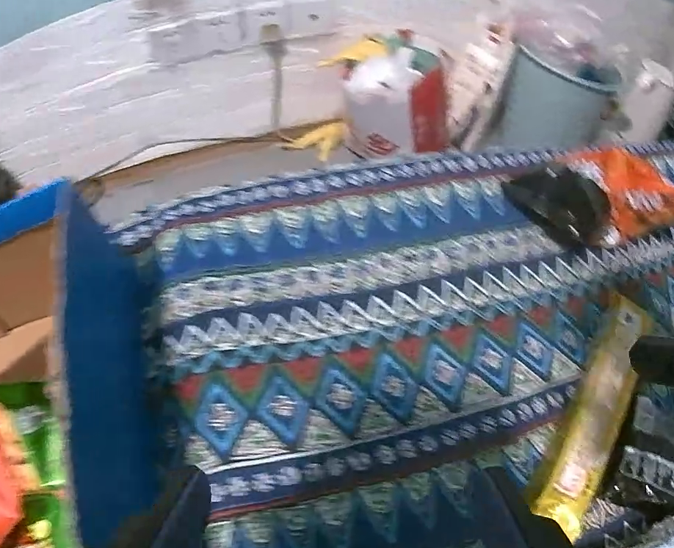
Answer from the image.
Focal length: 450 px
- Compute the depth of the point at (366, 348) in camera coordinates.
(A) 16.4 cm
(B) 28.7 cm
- (B)
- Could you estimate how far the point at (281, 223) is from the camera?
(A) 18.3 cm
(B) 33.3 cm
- (B)
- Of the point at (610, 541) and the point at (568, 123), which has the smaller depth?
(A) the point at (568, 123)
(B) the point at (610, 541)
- (B)
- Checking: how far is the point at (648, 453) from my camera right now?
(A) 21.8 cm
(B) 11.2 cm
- (A)
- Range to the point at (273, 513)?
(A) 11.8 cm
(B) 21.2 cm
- (B)
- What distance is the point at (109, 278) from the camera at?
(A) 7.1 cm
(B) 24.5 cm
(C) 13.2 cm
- (B)
